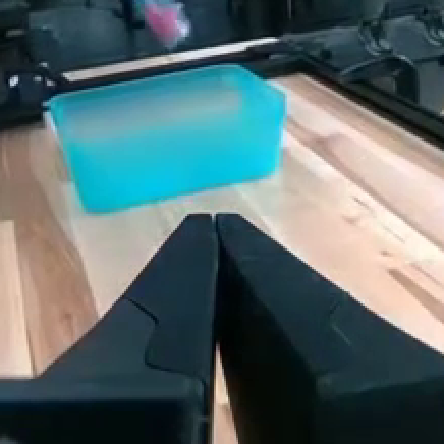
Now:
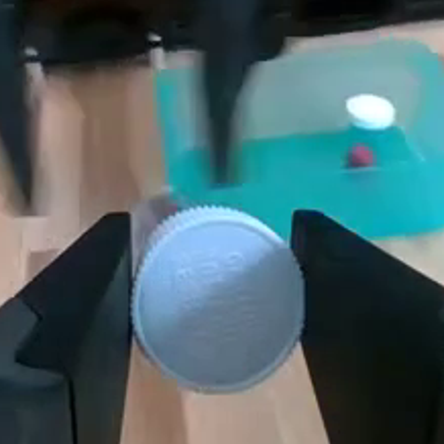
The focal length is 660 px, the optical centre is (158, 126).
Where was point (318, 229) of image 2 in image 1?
on the gripper
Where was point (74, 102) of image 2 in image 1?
out of view
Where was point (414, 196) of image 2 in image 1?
[239, 143]
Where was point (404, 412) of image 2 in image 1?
on the gripper
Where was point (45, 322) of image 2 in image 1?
on the gripper
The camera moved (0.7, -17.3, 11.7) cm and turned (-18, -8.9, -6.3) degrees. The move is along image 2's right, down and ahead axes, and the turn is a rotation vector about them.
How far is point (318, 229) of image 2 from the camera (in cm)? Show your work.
Match in image 1: it moves with the camera, so can't triangulate
Estimated depth ≈ 9.6 cm
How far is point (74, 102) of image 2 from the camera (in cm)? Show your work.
Match in image 1: out of view, so can't triangulate
Estimated depth ≈ 52.7 cm
